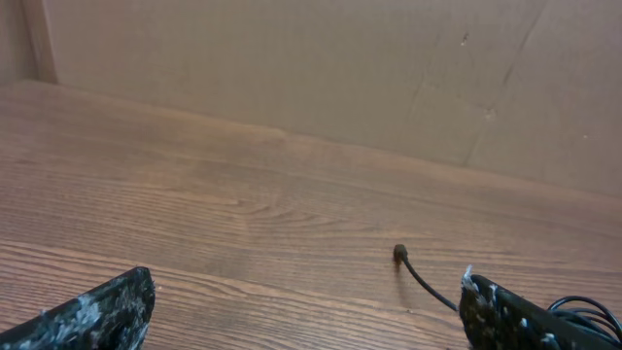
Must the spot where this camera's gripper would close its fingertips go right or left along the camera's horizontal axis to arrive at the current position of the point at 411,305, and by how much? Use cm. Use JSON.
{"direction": "right", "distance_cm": 9.8}

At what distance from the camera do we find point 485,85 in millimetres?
559

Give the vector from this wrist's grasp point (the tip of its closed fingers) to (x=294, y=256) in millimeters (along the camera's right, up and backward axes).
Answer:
(-17, -51, -239)

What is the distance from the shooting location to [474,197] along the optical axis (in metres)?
0.522

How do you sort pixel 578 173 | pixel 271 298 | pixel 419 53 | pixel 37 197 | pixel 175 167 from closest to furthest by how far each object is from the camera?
pixel 271 298, pixel 37 197, pixel 175 167, pixel 419 53, pixel 578 173

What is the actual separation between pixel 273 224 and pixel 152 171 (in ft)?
0.595

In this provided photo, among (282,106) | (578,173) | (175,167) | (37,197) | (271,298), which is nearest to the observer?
(271,298)

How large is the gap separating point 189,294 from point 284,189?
198 mm

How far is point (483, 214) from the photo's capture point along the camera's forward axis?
481 millimetres

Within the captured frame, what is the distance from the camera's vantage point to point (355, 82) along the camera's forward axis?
0.565 meters

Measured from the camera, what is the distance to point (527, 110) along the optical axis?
57.9 cm

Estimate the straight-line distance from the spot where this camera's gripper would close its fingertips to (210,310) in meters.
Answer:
0.203

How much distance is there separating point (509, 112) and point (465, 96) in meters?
0.093

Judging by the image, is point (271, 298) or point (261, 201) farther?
point (261, 201)

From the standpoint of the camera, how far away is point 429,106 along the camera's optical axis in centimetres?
58.2

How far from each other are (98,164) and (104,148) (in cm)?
4.5

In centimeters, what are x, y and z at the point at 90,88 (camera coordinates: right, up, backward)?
(-41.9, 16.5, -59.2)

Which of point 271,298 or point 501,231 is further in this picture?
point 501,231

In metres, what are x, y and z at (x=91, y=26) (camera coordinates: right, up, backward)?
(-0.380, 0.257, -0.538)

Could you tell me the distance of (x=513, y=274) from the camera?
0.374 m

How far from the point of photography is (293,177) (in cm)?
46.8

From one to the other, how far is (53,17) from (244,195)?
1.572 ft

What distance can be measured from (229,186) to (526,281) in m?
0.381

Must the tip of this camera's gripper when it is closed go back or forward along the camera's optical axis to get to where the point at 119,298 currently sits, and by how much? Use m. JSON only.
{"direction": "back", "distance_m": 0.017}

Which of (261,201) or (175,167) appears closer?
(261,201)

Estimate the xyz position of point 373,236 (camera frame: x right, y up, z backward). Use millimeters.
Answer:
(75, -74, -387)

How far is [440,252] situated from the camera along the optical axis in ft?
1.264
